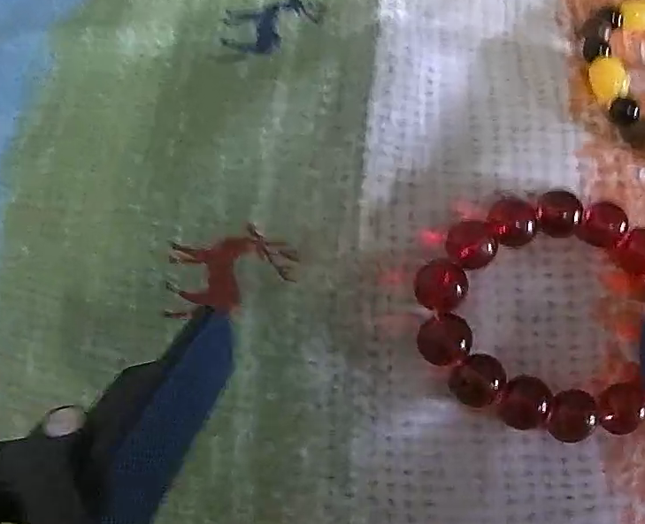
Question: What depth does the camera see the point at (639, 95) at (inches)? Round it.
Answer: 6

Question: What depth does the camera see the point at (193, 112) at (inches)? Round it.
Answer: 6

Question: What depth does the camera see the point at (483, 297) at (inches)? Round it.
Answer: 5

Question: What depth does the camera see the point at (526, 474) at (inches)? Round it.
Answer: 5

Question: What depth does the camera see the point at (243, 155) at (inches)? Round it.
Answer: 6

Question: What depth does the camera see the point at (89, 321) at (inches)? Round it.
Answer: 6

